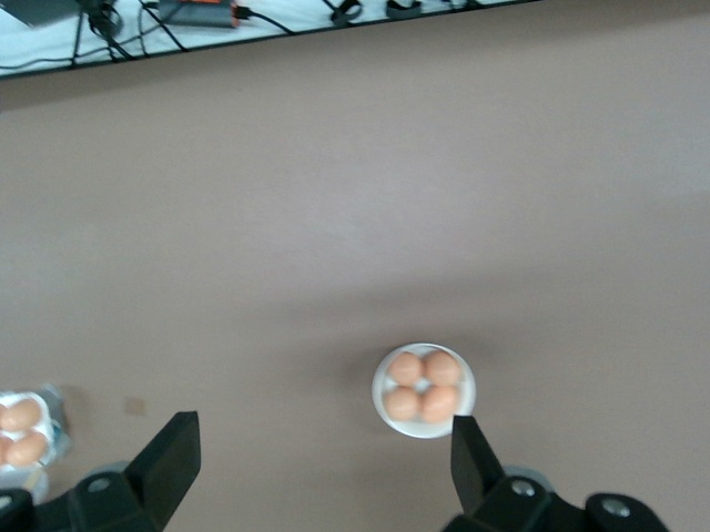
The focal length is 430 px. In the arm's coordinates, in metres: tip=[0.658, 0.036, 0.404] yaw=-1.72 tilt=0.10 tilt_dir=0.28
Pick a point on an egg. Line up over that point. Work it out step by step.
Egg: at (405, 368)
Where the gripper would land: (359, 304)
Gap right in the picture ~ 0.055 m
Gap up in the picture ~ -0.073 m
Picture right, in the arm's axes = (cos(yaw), sin(yaw)) = (cos(-1.72), sin(-1.72)) = (-0.149, -0.989)
Picture up, in the arm's axes = (-sin(yaw), cos(yaw)) = (0.989, -0.149)
Move = gap right * picture right + gap up * picture up = 0.055 * (-0.149, -0.989) + (-0.073) * (0.989, -0.149) = (-0.080, -0.044) m
Target = tip + move = (0.658, 0.036) + (-0.080, -0.044) = (0.578, -0.008) m
Length of the move = sqrt((-0.080)**2 + (-0.044)**2) = 0.091 m
Lined up to begin with (within 0.02 m)? 0.091 >= 0.02, so no
